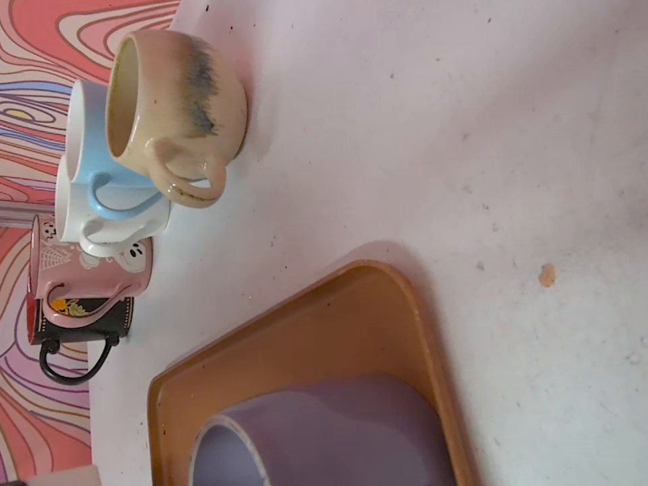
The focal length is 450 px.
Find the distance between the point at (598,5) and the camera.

16.4 cm

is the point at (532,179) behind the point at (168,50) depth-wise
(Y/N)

N

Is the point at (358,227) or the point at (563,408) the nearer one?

The point at (563,408)

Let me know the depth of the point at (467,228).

19.8 cm

